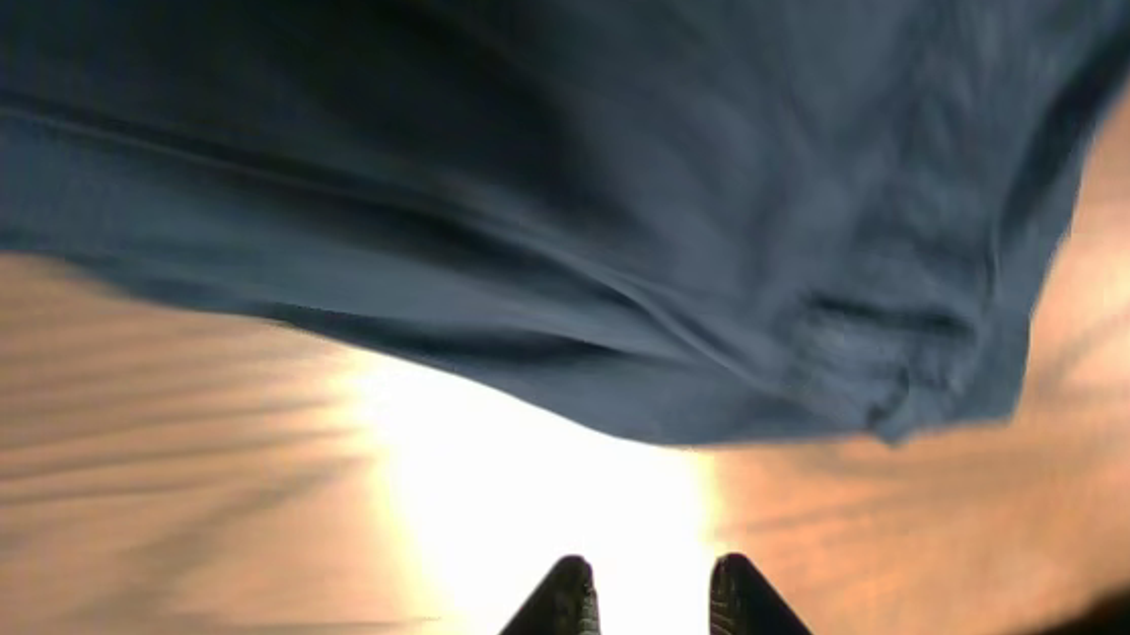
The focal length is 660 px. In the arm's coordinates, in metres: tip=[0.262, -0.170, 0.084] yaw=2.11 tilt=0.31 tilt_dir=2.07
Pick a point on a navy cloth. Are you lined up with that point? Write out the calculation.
Navy cloth: at (678, 205)
Going straight down, the gripper lands at: (542, 324)
Offset right in the image ≈ 0.038 m
Offset up in the image ≈ 0.030 m
Image right, in the arm's axes = (cos(yaw), sin(yaw)) = (cos(2.11), sin(2.11)) = (-0.513, 0.858)
Image up, in the arm's axes = (-sin(yaw), cos(yaw)) = (-0.858, -0.513)
Move = offset right × image right + offset up × image up = 0.038 × (-0.513, 0.858) + 0.030 × (-0.858, -0.513) = (-0.045, 0.017) m
Target = tip + move = (0.262, -0.170) + (-0.045, 0.017) = (0.217, -0.153) m
Distance to move = √((-0.045)² + 0.017²) = 0.048 m
Lined up (within 0.02 m)? 0.048 ≥ 0.02, so no
